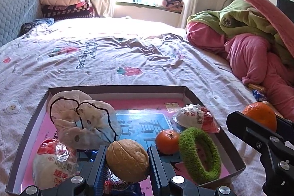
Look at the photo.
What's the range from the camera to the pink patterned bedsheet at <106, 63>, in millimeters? 452 mm
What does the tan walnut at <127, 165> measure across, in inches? 1.1 in
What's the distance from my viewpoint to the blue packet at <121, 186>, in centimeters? 14.6 cm
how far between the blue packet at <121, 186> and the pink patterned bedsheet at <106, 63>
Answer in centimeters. 38.2 cm
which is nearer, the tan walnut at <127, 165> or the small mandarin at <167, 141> The tan walnut
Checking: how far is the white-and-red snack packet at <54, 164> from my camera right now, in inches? 5.3 in
